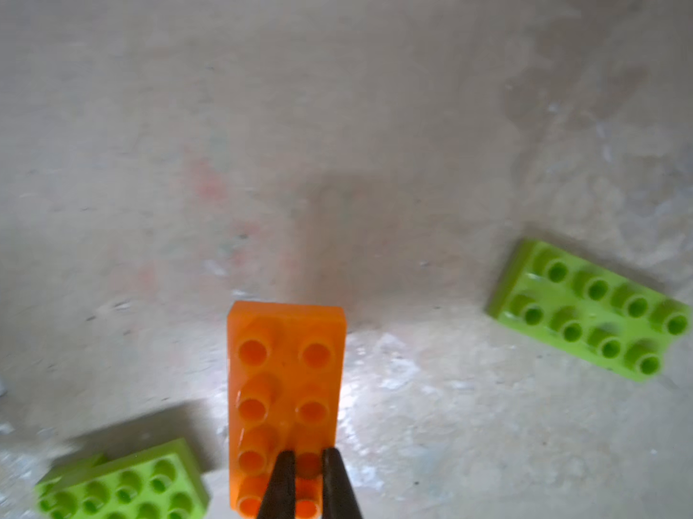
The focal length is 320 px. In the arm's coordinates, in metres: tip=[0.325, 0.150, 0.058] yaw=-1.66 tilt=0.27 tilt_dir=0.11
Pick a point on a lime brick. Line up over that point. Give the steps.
Lime brick: at (592, 310)
Spot straight below the gripper: (312, 383)
Error right in the picture ≈ 0.105 m
Error up in the picture ≈ 0.036 m
Picture right, in the arm's axes = (cos(yaw), sin(yaw)) = (cos(-1.66), sin(-1.66)) = (-0.089, -0.996)
Picture up, in the arm's axes = (-sin(yaw), cos(yaw)) = (0.996, -0.089)
Move = error right × picture right + error up × picture up = 0.105 × (-0.089, -0.996) + 0.036 × (0.996, -0.089) = (0.027, -0.108) m
New position = tip + move = (0.325, 0.150) + (0.027, -0.108) = (0.352, 0.042) m
Distance to move = √(0.027² + (-0.108)²) = 0.111 m
Lined up before moving (within 0.02 m)? 0.111 ≥ 0.02, so no
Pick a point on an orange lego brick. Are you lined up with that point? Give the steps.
Orange lego brick: at (284, 377)
Spot straight below the gripper: (312, 383)
Error right in the picture ≈ -0.005 m
Error up in the picture ≈ 0.028 m
Picture right, in the arm's axes = (cos(yaw), sin(yaw)) = (cos(-1.66), sin(-1.66)) = (-0.089, -0.996)
Picture up, in the arm's axes = (-sin(yaw), cos(yaw)) = (0.996, -0.089)
Move = error right × picture right + error up × picture up = -0.005 × (-0.089, -0.996) + 0.028 × (0.996, -0.089) = (0.028, 0.002) m
New position = tip + move = (0.325, 0.150) + (0.028, 0.002) = (0.353, 0.152) m
Distance to move = √(0.028² + 0.002²) = 0.028 m
Lined up (within 0.02 m)? 0.028 ≥ 0.02, so no
